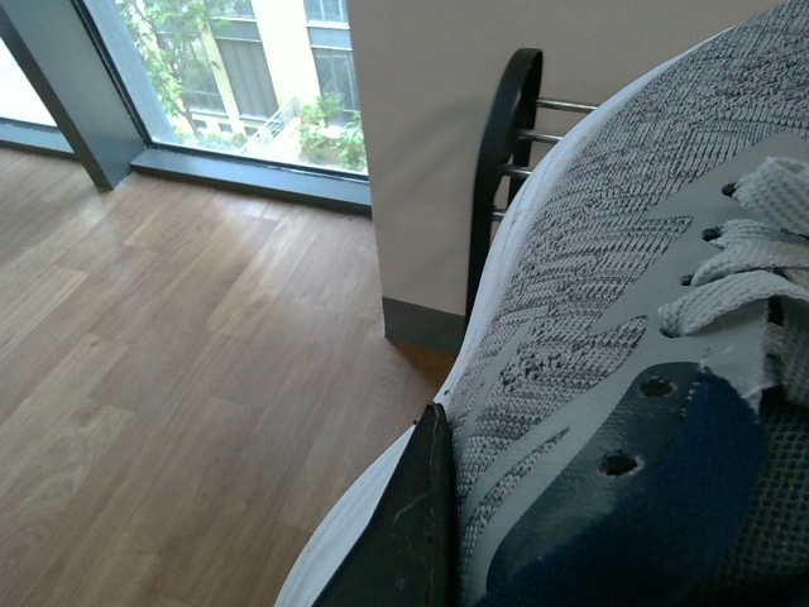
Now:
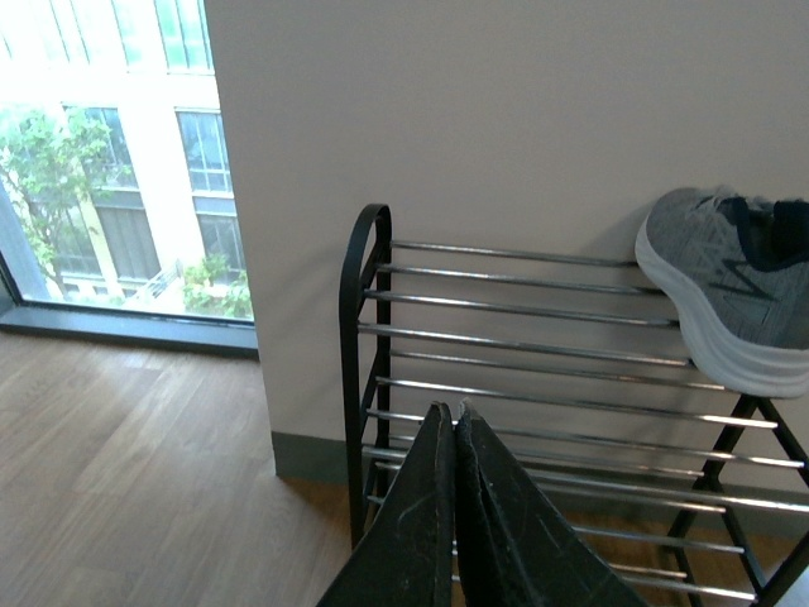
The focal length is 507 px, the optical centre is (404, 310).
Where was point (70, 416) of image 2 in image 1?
[199, 259]
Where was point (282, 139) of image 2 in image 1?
out of view
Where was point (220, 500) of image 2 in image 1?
[332, 354]
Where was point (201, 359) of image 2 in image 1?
[316, 211]
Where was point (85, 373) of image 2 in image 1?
[210, 219]
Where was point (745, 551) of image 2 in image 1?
out of view
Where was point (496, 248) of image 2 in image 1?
hidden
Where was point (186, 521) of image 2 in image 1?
[301, 370]
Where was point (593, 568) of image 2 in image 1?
on the gripper
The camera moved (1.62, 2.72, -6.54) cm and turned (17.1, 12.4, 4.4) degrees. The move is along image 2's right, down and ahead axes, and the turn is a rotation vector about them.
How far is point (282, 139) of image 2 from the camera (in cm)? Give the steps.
Same point in image 1: out of view, so can't triangulate
Depth by eye ~ 55.1 cm
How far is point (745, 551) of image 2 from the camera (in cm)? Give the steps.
Same point in image 1: out of view, so can't triangulate
Depth by eye ~ 58.5 cm
